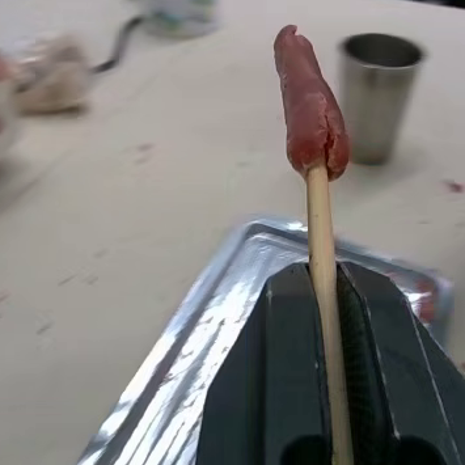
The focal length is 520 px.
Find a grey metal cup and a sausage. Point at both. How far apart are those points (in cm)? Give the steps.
Grey metal cup: at (370, 88), depth: about 37.0 cm
Sausage: at (317, 136), depth: about 11.4 cm
Difference in the image plane: about 10.4 cm
Depth difference = 37.0 - 11.4 = 25.6 cm
Distance = sqrt(difference in the image plane^2 + depth difference^2) = sqrt(10.4^2 + 25.6^2) = 27.6 cm
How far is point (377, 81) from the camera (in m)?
0.365
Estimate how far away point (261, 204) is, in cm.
36.3
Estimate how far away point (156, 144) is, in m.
0.418
